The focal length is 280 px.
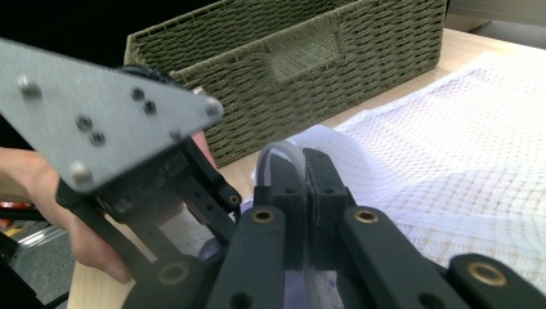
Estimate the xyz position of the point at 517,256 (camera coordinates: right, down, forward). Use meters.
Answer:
(0.162, 0.068, 0.184)

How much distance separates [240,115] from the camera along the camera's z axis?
1.022 feet

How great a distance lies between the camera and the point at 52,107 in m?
0.097

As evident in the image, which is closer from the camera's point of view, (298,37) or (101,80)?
(101,80)

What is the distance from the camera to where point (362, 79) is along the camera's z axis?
0.341 metres

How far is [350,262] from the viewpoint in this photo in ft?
0.228

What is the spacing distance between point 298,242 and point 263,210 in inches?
0.67

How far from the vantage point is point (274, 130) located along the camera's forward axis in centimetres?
33.6

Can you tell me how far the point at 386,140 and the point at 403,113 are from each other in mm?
51

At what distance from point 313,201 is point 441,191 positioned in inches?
7.93

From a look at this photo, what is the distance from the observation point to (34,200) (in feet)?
0.607

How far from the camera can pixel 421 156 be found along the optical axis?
0.881ft

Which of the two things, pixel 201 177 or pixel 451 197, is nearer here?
pixel 201 177

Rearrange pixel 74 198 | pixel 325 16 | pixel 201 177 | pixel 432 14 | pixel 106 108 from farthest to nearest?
pixel 432 14, pixel 325 16, pixel 201 177, pixel 74 198, pixel 106 108

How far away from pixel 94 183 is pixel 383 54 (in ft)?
1.090

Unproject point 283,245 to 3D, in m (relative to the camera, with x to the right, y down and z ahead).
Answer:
(0.002, 0.020, 0.061)

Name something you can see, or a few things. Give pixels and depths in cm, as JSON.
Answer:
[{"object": "bag", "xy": [303, 168], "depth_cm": 9.6}]

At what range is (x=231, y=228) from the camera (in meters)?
0.157
